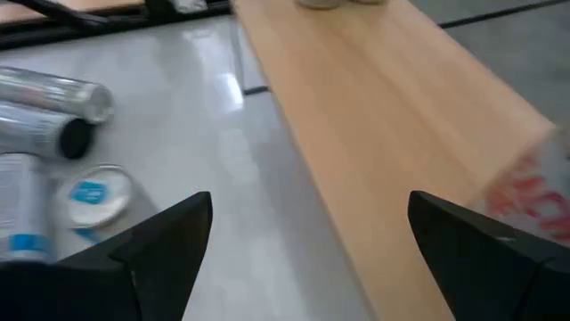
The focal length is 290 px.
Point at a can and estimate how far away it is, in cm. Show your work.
Location: (44, 133)
Edges: (41, 155), (47, 111)
Apparent span = √((47 − 41)² + (155 − 111)²) = 44 px
Real span ≈ 5.4 cm
Depth = focal length × real span / apparent span = 290 × 5.4 / 44 = 35.6 cm
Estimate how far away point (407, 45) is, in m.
0.284
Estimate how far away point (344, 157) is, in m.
0.204
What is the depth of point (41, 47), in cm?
52.3
